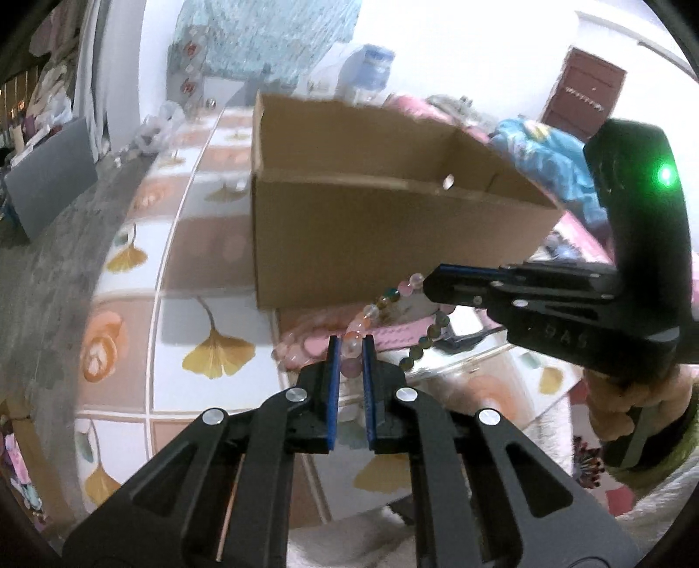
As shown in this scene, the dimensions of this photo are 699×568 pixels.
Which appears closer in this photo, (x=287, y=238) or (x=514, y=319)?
(x=514, y=319)

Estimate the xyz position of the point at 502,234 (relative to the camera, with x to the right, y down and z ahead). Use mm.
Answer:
(132, -38, 206)

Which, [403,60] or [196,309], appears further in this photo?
[403,60]

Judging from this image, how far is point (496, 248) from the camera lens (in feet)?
0.728

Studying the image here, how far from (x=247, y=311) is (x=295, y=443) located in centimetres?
14.5

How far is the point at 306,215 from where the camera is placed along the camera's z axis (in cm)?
13.8

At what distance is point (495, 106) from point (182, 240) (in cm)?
300.0

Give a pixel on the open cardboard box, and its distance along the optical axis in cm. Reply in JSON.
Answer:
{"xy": [385, 227], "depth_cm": 16.1}

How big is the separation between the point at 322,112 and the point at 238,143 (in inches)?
7.19

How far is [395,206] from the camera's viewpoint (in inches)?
5.82

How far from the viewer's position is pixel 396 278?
0.698 feet

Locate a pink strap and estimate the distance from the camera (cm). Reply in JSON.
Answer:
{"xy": [393, 337], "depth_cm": 20.7}

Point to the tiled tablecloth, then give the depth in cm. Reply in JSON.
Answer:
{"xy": [210, 350], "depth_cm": 16.4}

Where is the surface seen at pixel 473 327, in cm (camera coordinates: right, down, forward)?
(10.8, 4.4, 21.7)

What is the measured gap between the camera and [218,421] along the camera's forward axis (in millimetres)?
63

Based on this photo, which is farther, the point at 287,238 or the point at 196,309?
the point at 196,309

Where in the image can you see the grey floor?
[53, 280]

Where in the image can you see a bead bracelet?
(352, 345)

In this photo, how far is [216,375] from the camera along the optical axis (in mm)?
154

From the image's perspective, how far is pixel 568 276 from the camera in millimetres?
125

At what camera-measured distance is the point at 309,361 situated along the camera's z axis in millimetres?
180

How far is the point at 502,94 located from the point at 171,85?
2.963 m
